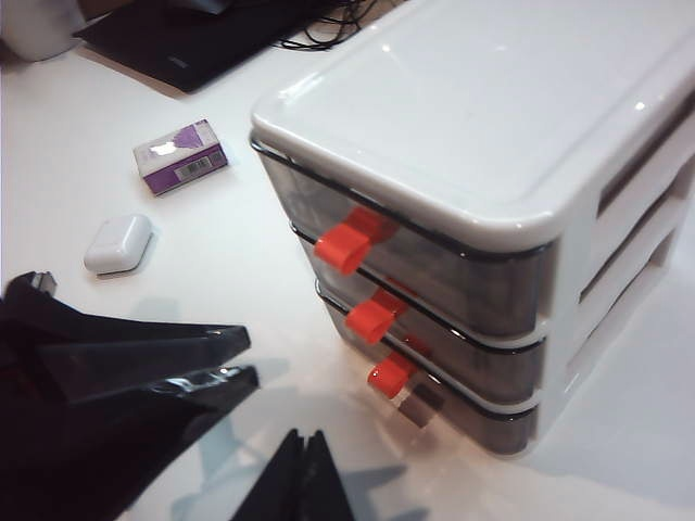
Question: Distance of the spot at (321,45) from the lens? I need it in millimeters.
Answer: 610mm

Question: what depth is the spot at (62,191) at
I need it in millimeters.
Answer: 502mm

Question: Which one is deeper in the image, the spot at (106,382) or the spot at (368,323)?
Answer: The spot at (368,323)

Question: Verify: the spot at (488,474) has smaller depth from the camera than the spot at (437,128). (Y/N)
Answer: N

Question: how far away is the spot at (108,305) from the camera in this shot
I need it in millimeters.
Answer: 374mm

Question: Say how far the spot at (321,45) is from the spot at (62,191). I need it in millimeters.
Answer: 339mm

